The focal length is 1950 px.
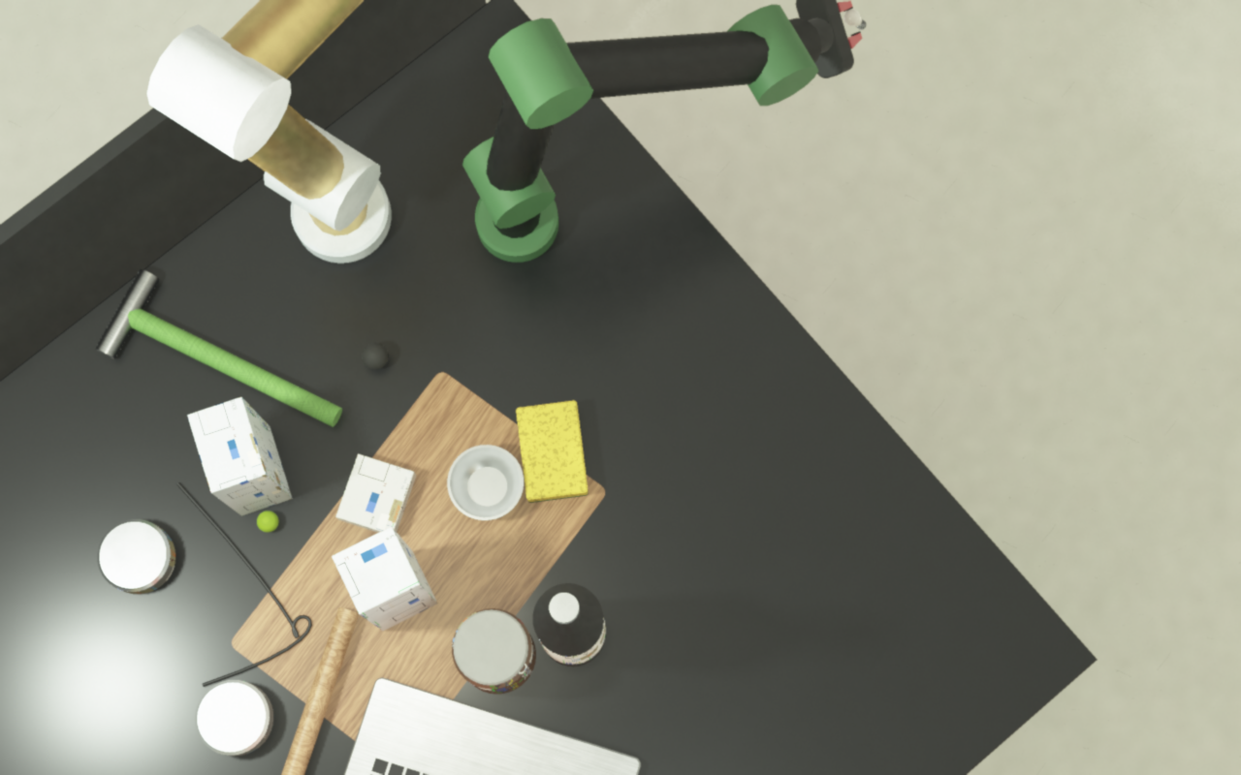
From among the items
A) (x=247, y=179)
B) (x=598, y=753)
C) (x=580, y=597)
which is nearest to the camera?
(x=580, y=597)

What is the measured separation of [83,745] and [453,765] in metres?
0.429

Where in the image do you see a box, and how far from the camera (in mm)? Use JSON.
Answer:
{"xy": [384, 579], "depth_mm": 2090}

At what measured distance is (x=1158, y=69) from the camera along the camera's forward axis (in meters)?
3.286

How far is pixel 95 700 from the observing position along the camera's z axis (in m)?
2.263

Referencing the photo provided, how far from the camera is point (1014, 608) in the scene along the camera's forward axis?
7.471 feet

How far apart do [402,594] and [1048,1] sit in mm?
1781

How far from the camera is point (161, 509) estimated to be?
2.311m

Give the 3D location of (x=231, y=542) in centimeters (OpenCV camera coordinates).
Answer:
(-45.8, 18.3, 229.7)

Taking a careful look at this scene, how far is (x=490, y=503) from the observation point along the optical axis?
2.305 metres

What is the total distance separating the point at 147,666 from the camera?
7.453 ft

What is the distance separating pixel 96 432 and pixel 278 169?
498 millimetres

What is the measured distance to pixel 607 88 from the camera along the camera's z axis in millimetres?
1993

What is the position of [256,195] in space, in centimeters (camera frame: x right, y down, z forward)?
(-44.6, -23.6, 239.3)

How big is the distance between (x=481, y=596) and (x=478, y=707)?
0.423 feet

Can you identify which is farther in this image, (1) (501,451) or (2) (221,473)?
(1) (501,451)

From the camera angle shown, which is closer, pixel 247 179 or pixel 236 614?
pixel 236 614

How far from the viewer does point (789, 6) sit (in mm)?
3316
